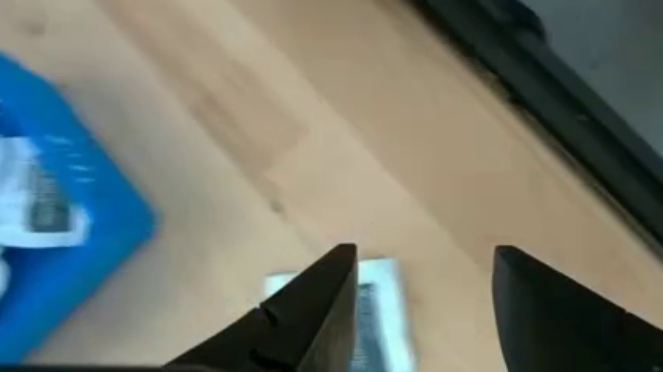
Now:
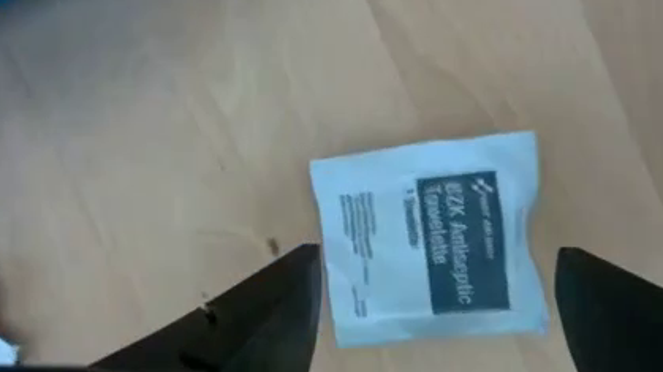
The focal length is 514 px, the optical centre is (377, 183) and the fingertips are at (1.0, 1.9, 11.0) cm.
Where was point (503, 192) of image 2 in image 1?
[377, 296]
